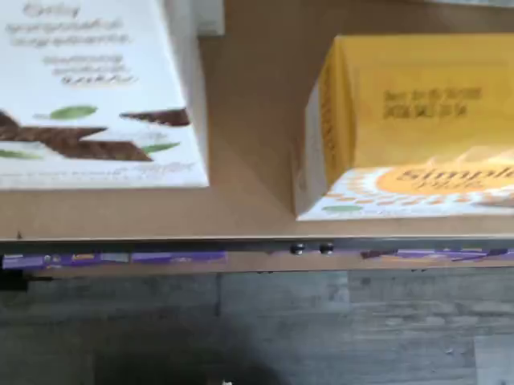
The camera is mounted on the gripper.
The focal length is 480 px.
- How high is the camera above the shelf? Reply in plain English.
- The camera is 28.0 centimetres above the shelf.
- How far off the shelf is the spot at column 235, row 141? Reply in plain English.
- Relative to the shelf, the height of the spot at column 235, row 141 is 0.0 centimetres.
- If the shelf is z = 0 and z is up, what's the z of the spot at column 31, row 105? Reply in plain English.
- Relative to the shelf, the height of the spot at column 31, row 105 is 13.9 centimetres.
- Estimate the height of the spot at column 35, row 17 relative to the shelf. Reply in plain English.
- Relative to the shelf, the height of the spot at column 35, row 17 is 18.6 centimetres.
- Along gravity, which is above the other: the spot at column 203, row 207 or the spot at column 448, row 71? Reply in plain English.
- The one that's higher is the spot at column 448, row 71.
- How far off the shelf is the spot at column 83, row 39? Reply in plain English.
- Relative to the shelf, the height of the spot at column 83, row 39 is 17.6 centimetres.
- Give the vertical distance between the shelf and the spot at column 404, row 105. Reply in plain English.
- The spot at column 404, row 105 is 13.8 centimetres above the shelf.
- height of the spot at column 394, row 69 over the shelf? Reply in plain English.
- The spot at column 394, row 69 is 13.8 centimetres above the shelf.
